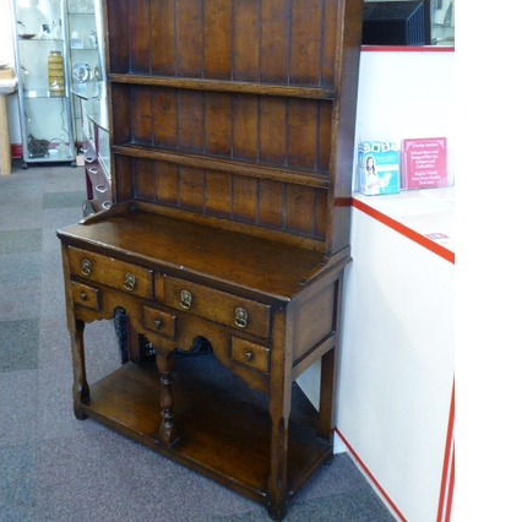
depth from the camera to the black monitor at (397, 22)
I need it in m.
3.90 m

